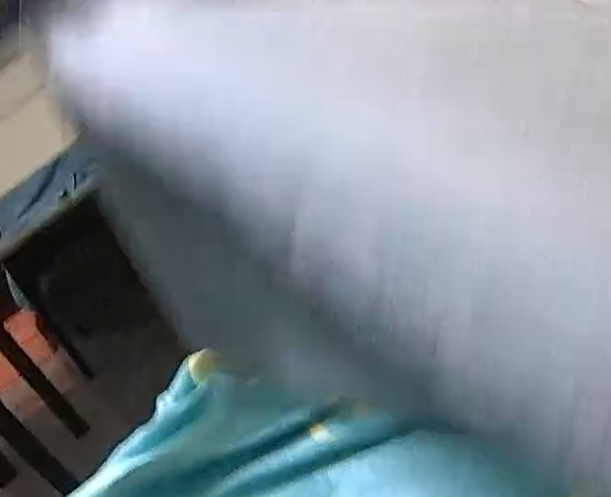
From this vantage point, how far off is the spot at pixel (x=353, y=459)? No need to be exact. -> 0.3 meters
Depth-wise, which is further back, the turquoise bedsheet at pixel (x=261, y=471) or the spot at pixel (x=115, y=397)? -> the spot at pixel (x=115, y=397)
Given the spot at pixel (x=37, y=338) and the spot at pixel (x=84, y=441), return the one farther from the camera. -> the spot at pixel (x=37, y=338)
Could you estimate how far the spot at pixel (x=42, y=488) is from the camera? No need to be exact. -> 1.3 meters
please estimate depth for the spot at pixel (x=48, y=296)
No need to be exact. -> 1.8 meters
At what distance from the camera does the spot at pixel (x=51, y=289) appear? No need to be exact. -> 1.8 meters
